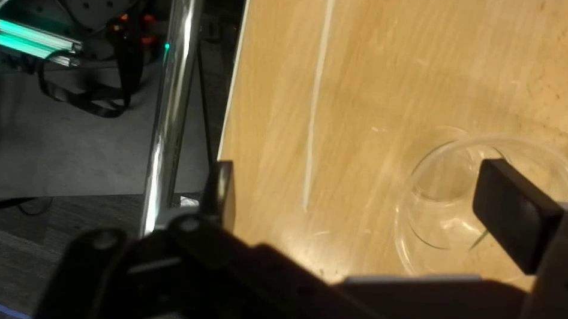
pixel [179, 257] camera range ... 110 millimetres
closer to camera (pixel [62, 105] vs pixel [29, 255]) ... pixel [62, 105]
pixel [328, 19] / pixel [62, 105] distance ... 340 millimetres
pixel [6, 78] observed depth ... 494 millimetres
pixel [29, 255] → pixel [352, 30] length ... 1501 millimetres
